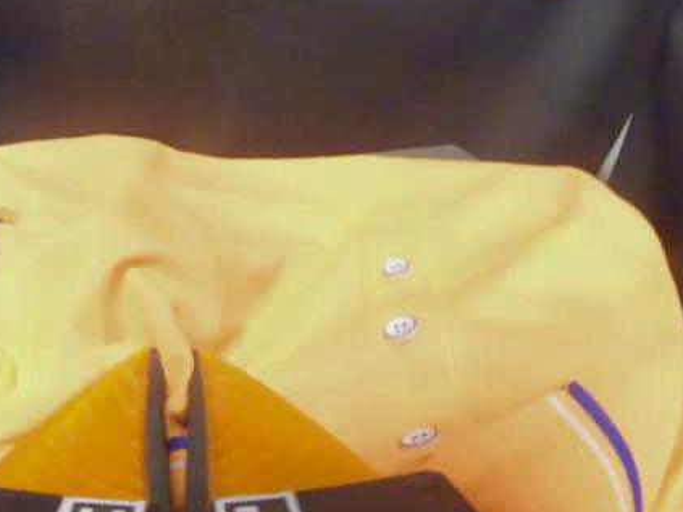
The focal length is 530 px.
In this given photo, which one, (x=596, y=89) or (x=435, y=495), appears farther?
(x=596, y=89)

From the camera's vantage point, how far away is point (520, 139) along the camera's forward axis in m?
0.688

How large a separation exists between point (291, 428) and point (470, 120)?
0.587 meters

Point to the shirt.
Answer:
[330,304]

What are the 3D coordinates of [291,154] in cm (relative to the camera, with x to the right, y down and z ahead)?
(-5.2, -12.5, 55.9)

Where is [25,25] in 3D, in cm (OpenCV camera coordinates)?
(-27.3, -23.0, 36.2)

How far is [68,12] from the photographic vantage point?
1.209 ft

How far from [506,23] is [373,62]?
186 millimetres

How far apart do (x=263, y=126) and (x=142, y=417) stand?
0.459 m

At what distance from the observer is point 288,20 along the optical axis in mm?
447

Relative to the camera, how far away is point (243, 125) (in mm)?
513

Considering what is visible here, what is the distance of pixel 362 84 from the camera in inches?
20.86

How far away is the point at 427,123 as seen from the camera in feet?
1.977

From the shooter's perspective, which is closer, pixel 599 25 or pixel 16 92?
pixel 16 92

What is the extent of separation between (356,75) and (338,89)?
0.026 meters

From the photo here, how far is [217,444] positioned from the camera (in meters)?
0.103

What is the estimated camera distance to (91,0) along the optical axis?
36.8 centimetres

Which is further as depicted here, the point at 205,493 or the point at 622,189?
the point at 622,189
